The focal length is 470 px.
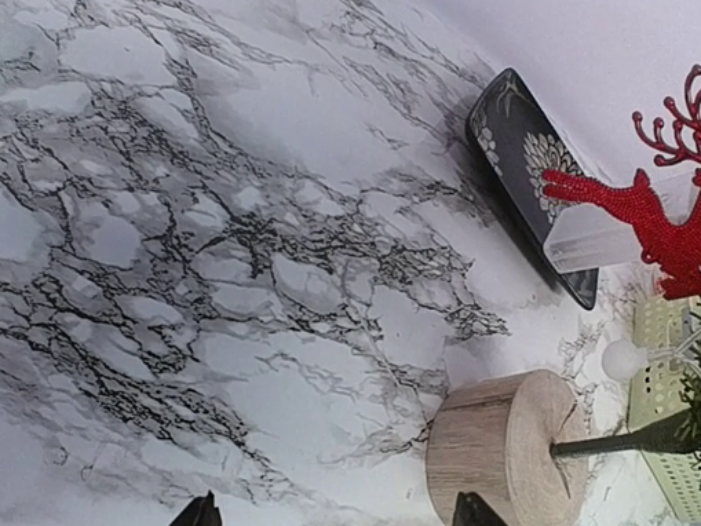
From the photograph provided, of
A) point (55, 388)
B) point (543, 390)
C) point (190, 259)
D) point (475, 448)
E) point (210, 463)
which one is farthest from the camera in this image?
point (543, 390)

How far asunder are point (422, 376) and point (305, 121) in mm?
154

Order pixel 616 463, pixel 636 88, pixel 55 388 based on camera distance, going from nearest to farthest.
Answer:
1. pixel 55 388
2. pixel 616 463
3. pixel 636 88

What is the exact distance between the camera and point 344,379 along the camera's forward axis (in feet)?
0.689

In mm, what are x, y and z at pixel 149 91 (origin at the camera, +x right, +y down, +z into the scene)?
(-94, -82, 195)

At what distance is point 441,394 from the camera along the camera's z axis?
0.246 m

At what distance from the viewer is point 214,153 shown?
0.679 feet

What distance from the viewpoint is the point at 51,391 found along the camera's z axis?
0.430ft

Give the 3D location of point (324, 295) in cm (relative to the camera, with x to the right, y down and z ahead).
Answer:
(-1.2, 1.5, 21.9)

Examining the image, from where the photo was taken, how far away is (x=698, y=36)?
42.2 centimetres

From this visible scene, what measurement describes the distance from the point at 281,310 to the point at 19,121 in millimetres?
141

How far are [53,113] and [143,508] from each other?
161 mm

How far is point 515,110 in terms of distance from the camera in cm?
43.3

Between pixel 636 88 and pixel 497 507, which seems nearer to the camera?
pixel 497 507

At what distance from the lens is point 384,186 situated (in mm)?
275

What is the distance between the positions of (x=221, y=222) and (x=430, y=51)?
0.942 ft

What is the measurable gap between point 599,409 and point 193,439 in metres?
0.365

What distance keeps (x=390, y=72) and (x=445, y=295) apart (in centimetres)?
17.3

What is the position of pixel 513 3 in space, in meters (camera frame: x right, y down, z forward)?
(0.181, -0.287, 0.439)

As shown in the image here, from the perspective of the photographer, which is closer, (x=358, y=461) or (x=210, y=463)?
(x=210, y=463)

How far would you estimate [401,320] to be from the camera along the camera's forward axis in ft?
0.807

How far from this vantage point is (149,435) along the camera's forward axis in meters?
0.148

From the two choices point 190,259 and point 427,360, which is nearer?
point 190,259
